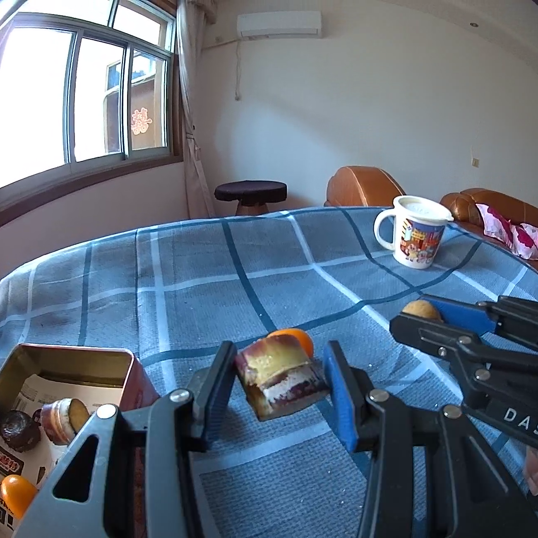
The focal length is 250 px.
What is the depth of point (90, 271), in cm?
26.3
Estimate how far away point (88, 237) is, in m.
1.060
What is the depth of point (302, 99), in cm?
185.1
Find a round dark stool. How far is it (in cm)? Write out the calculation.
Pixel: (253, 195)
Edges: (215, 198), (286, 198)
Span in pixels = 286 − 215 = 71 px
Actual span ≈ 56.1 cm
Distance from the camera = focal length × actual span ÷ span in pixels = 250 × 56.1 ÷ 71 = 197.5 cm
